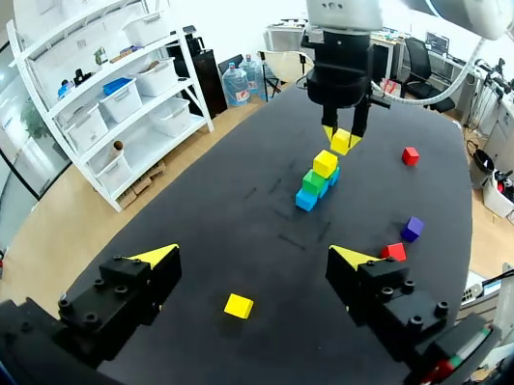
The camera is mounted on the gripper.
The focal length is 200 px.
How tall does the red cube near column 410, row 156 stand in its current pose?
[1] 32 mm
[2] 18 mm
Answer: 1
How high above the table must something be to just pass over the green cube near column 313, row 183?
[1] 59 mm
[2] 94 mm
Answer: 1
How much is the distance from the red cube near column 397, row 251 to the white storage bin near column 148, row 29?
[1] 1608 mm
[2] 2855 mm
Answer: 1
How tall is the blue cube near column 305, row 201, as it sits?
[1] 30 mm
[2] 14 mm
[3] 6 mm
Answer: 1
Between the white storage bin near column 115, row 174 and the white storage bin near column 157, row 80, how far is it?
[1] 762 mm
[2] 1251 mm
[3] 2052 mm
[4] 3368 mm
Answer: 1
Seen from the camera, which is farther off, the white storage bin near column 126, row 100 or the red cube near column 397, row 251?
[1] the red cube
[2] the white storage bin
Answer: 2
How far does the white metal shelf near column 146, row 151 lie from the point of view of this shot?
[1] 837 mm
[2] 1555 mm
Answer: 2
